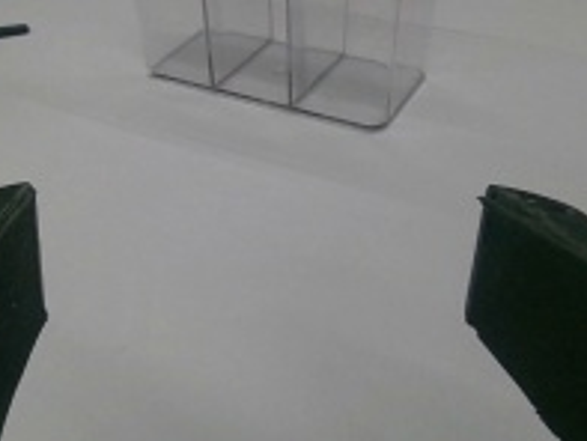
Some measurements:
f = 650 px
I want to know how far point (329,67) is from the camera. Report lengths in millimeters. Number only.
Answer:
266
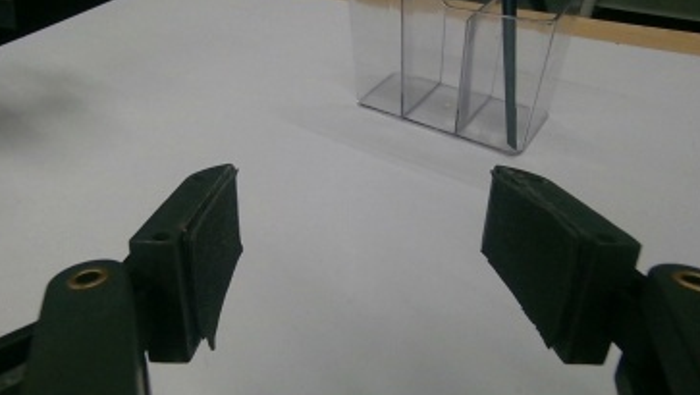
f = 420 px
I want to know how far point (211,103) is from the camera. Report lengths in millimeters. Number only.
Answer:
343
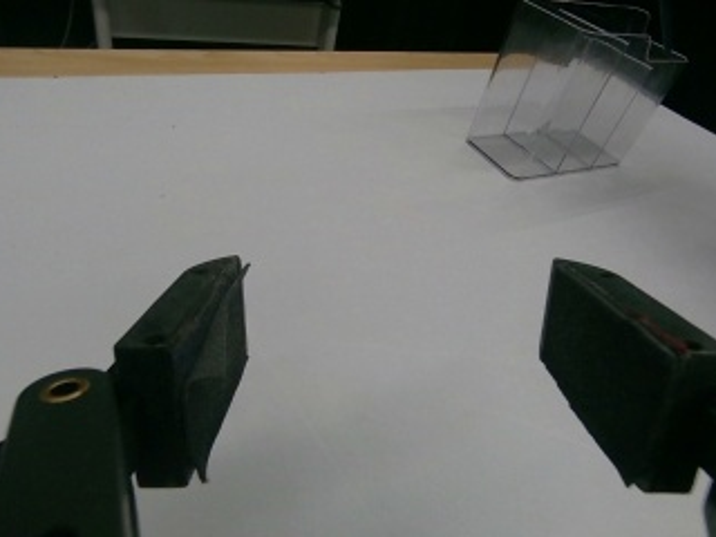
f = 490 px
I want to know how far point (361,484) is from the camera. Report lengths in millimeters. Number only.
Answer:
162
